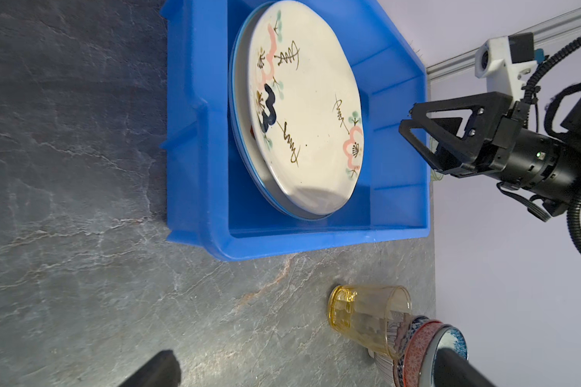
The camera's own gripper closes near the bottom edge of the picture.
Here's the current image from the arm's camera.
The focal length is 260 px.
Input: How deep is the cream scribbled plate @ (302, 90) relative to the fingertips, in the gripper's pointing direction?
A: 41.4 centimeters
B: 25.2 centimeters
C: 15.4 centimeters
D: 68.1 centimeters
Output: B
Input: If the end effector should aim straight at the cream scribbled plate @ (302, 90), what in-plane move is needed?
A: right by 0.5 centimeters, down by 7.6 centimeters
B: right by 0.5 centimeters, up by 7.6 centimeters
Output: B
